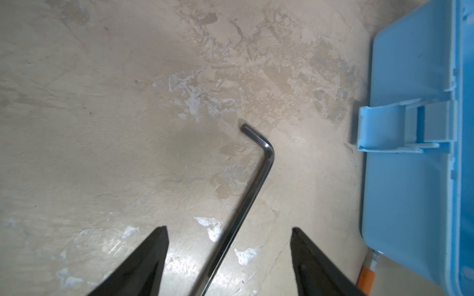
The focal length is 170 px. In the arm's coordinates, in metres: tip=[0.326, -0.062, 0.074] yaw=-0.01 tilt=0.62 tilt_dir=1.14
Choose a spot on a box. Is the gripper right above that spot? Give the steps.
Box: pixel (410, 179)
Spot straight below the gripper: (207, 209)
Offset right in the picture: about 0.180 m
Offset up in the picture: about 0.024 m
Picture right, in the arm's axes = (cos(yaw), sin(yaw)) = (cos(-0.01), sin(-0.01)) = (1.000, -0.010)
Picture up, in the arm's axes = (-sin(yaw), cos(yaw)) = (0.010, 1.000)
Move = offset right * picture right + offset up * picture up = 0.180 * (1.000, -0.010) + 0.024 * (0.010, 1.000) = (0.180, 0.022) m
Target = tip + move = (0.326, -0.062) + (0.180, 0.022) = (0.506, -0.040) m
Distance to move = sqrt(0.180^2 + 0.022^2) = 0.181 m
Lined up (within 0.02 m)? 0.181 >= 0.02, so no
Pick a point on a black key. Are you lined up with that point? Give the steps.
Black key: pixel (259, 179)
Spot straight below the gripper: (207, 209)
Offset right in the picture: about 0.049 m
Offset up in the picture: about 0.024 m
Picture right, in the arm's axes = (cos(yaw), sin(yaw)) = (cos(-0.01), sin(-0.01)) = (1.000, -0.010)
Picture up, in the arm's axes = (-sin(yaw), cos(yaw)) = (0.010, 1.000)
Move = offset right * picture right + offset up * picture up = 0.049 * (1.000, -0.010) + 0.024 * (0.010, 1.000) = (0.049, 0.024) m
Target = tip + move = (0.326, -0.062) + (0.049, 0.024) = (0.375, -0.038) m
Distance to move = sqrt(0.049^2 + 0.024^2) = 0.055 m
Lined up (within 0.02 m)? 0.055 >= 0.02, so no
